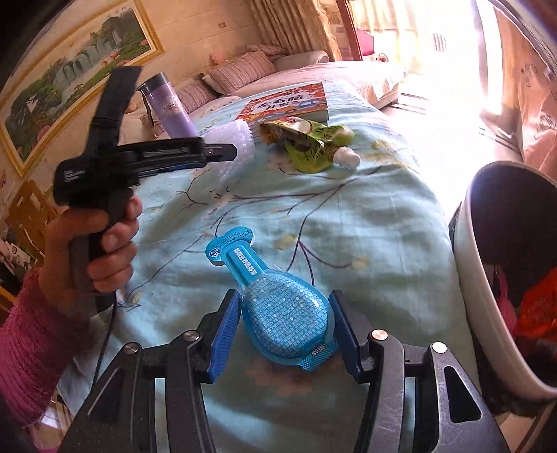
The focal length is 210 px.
closest to lens, the spot at (258, 252) or the spot at (437, 381): The spot at (437, 381)
nearer item, the spot at (155, 330) vs the spot at (246, 281): The spot at (246, 281)
the spot at (177, 185) depth: 31 cm
distance between the spot at (177, 185) and the spot at (258, 252): 23 cm
deeper of the spot at (389, 158) and the spot at (459, 255): The spot at (389, 158)
